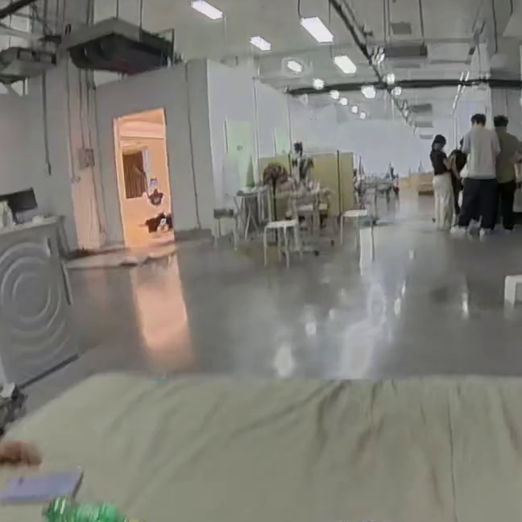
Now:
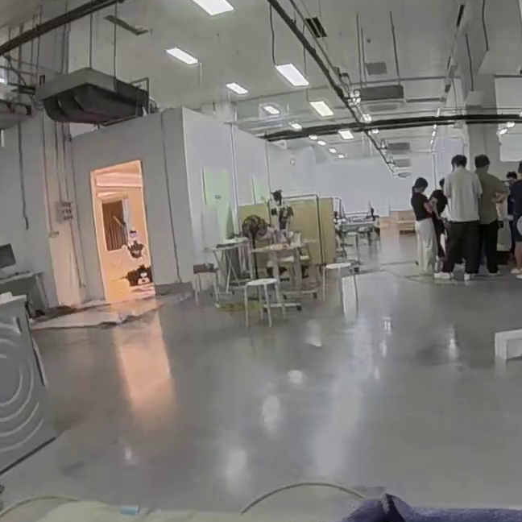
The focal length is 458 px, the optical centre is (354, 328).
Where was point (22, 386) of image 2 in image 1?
[49, 309]
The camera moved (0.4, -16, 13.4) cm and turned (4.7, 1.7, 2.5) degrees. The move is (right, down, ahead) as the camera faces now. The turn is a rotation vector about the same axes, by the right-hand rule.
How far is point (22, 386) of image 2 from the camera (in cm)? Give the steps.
Match in image 1: (49, 309)
Lens distortion: too large to triangulate
Estimated depth ≈ 205.3 cm
